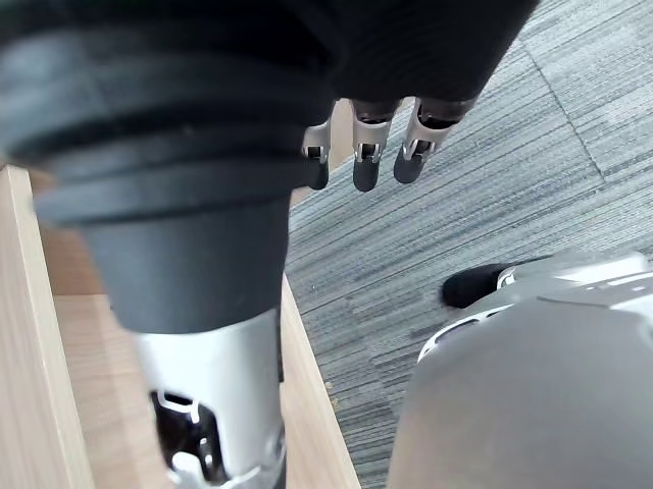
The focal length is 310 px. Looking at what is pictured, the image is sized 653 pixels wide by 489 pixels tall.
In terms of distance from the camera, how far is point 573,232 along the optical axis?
508 millimetres

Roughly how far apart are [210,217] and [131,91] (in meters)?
0.019

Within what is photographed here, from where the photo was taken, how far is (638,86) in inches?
19.15

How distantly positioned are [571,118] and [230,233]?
2.281ft

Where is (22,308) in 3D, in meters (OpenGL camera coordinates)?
(-0.247, -0.043, -0.254)

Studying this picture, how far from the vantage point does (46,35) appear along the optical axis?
3.8 cm

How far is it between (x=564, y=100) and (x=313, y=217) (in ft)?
1.674

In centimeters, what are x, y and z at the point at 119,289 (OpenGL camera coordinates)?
(-3.4, -0.6, -5.3)

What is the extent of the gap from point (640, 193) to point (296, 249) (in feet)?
2.038

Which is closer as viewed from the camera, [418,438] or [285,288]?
[418,438]

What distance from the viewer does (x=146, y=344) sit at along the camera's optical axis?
0.053m

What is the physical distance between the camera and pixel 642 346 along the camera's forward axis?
8.8cm

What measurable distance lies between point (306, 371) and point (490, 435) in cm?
58.7

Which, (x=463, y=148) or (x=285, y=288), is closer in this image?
(x=463, y=148)

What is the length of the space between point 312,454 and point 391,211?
51.1cm

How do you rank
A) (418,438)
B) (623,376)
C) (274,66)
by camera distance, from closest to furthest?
(274,66) → (623,376) → (418,438)

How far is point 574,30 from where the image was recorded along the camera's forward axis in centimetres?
52.9

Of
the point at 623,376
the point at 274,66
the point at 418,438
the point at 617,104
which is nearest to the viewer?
the point at 274,66

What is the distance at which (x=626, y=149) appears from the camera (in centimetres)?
48.8

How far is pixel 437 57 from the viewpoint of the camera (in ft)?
0.212

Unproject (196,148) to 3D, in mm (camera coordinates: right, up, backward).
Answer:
(-18, 16, -45)

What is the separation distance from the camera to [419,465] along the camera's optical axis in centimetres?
10.0

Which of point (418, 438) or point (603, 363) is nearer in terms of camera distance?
point (603, 363)
